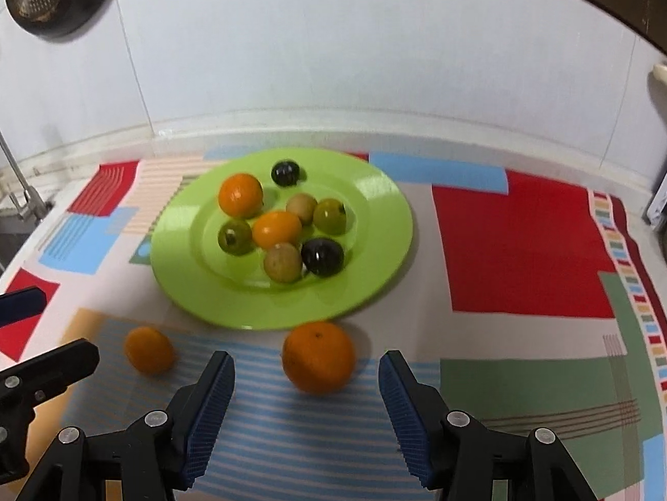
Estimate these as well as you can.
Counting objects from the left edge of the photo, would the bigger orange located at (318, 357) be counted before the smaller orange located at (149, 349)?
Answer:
no
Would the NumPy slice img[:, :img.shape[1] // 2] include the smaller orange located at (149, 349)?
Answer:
yes
